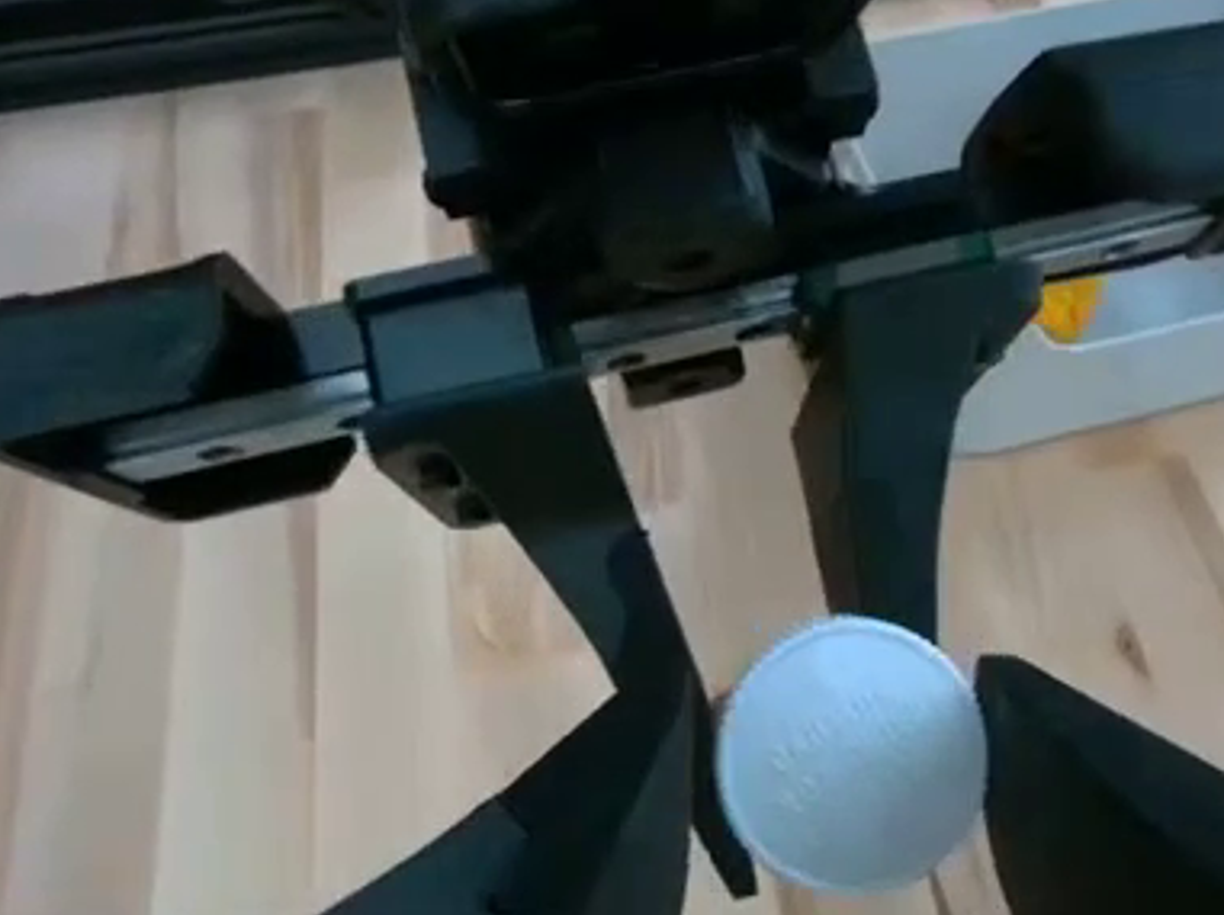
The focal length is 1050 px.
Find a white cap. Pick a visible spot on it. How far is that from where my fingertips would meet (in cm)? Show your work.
Where the fingertips would meet: at (854, 715), depth ≈ 10.9 cm
White cap: at (849, 730), depth ≈ 10.1 cm
Forward = object depth - fingertip depth = 10.1 - 10.9 = -0.8 cm
Right of the fingertips ≈ -0.1 cm
Down from the fingertips ≈ 0.0 cm
Distance = sqrt(forward^2 + right^2 + down^2) = sqrt((-0.8)^2 + (-0.1)^2 + 0.0^2) = 0.8 cm
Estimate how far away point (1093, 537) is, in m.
0.357
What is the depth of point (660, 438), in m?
0.383
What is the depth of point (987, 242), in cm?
15.0
